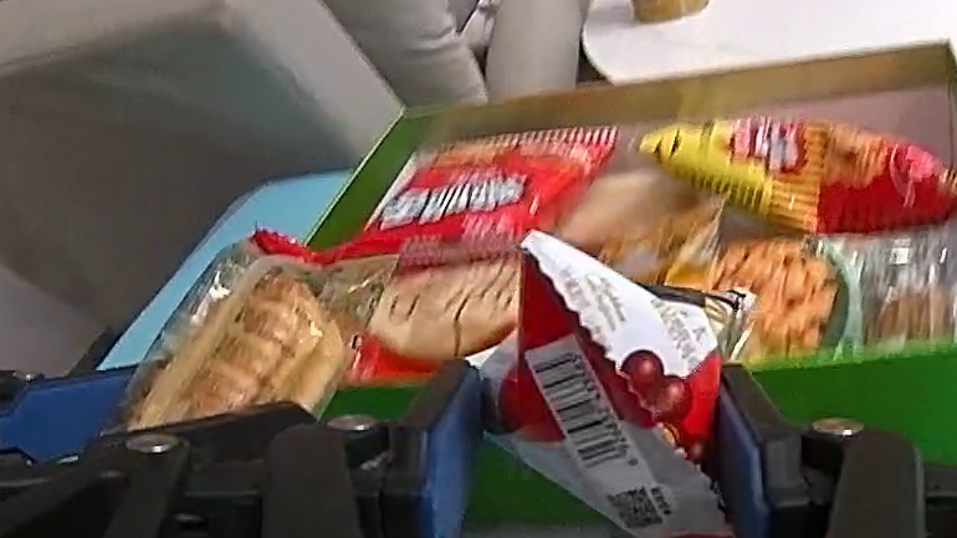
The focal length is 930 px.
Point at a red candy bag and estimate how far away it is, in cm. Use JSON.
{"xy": [607, 377], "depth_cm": 11.9}
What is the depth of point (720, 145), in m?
0.351
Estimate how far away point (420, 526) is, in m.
0.094
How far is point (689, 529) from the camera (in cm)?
12.3
